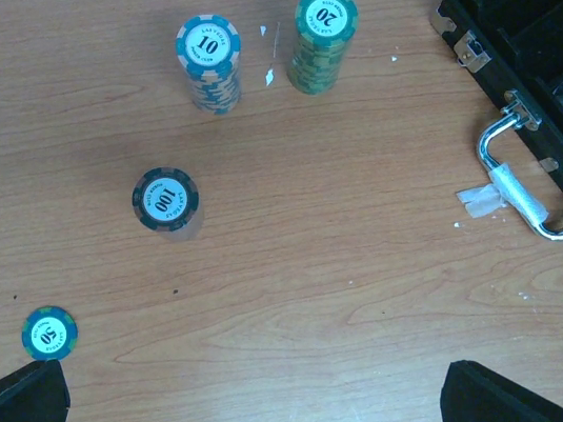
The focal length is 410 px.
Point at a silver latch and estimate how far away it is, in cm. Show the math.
Pixel: (469, 51)
Edge pixels: (460, 39), (480, 67)
Span in the image = √((480 − 460)² + (67 − 39)²) = 34 px
Real span ≈ 2.6 cm
Depth = focal length × real span / span in the image = 410 × 2.6 / 34 = 31.4 cm
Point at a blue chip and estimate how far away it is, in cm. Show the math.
Pixel: (51, 329)
Edge pixels: (22, 333), (77, 333)
Span in the image = 77 − 22 = 55 px
Real span ≈ 4.0 cm
Depth = focal length × real span / span in the image = 410 × 4.0 / 55 = 29.8 cm
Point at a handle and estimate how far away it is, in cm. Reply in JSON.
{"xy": [519, 117], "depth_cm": 30.0}
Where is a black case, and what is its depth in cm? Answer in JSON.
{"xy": [521, 36], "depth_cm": 29.8}
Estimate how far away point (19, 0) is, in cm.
32.1
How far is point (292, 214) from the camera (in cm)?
31.3
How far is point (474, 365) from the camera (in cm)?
8.6
